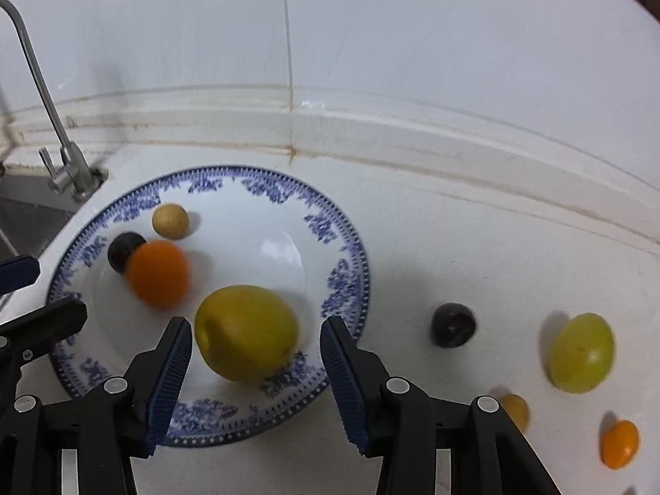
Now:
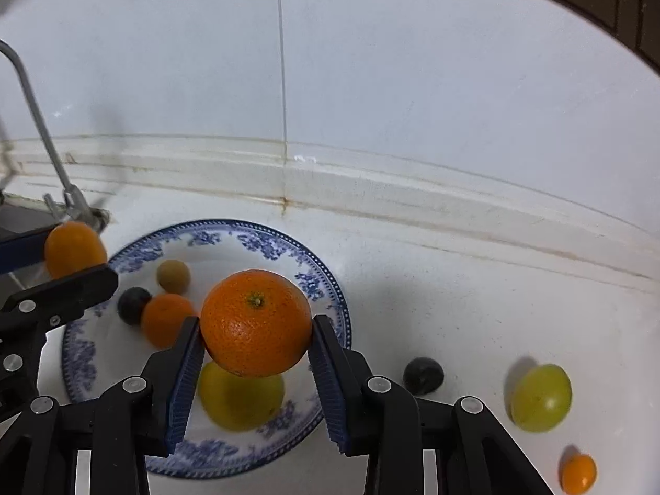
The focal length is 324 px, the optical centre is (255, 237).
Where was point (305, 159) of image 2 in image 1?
[313, 105]
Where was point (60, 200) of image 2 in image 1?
[59, 162]
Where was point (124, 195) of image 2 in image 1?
[125, 154]
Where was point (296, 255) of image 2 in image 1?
[305, 197]
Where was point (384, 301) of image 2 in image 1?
[403, 247]
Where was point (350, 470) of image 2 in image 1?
hidden
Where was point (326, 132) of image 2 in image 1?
[334, 74]
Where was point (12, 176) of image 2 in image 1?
[13, 149]
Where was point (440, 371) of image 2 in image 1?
[472, 318]
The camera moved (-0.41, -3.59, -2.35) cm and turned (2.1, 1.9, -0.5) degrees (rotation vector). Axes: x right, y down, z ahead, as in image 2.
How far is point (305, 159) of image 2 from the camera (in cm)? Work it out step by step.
Same point in image 1: (313, 105)
Lens distortion: too large to triangulate
Depth by eye: about 31.2 cm
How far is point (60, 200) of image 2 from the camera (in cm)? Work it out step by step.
Same point in image 1: (59, 162)
Lens distortion: too large to triangulate
Depth by eye: about 39.0 cm
